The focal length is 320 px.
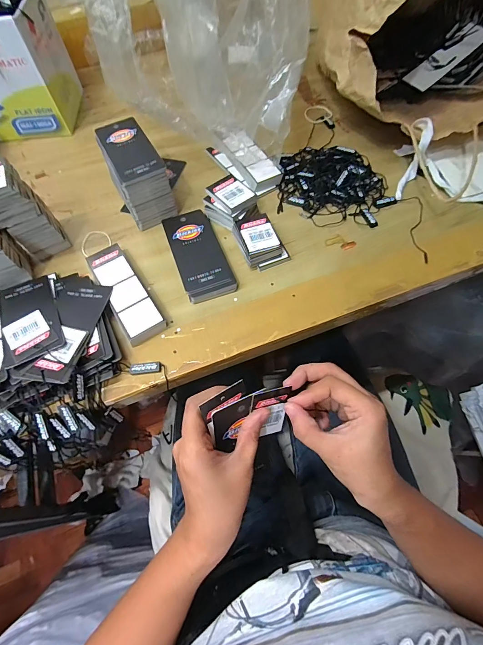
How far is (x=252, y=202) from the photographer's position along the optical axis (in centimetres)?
36.4

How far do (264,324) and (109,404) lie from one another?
6.38 inches

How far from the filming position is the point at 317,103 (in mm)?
490

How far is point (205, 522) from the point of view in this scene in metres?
0.226

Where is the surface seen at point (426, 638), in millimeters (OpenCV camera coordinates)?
(110, 188, 189)

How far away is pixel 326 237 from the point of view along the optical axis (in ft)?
1.201

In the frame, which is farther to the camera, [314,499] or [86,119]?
[86,119]

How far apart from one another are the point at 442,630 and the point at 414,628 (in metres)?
0.016

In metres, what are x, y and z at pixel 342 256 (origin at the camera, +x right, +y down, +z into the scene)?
(0.113, -0.073, 0.355)

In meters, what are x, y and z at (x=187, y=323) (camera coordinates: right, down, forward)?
(-0.055, 0.001, 0.322)

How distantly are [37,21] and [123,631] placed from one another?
0.655 metres

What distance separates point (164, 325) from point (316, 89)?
464 millimetres

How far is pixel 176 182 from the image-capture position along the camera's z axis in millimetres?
422

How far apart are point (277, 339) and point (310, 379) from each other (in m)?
0.055

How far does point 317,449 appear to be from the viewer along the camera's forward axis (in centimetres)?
24.4

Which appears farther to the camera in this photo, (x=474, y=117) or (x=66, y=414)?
(x=474, y=117)

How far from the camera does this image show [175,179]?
1.392 ft

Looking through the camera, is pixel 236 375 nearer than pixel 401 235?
No

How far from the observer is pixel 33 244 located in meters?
0.348

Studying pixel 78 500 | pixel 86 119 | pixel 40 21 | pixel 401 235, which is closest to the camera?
pixel 401 235

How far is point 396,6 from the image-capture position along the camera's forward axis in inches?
12.19

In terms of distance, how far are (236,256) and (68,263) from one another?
191 mm

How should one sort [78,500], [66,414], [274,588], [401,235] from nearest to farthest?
[274,588] → [66,414] → [401,235] → [78,500]
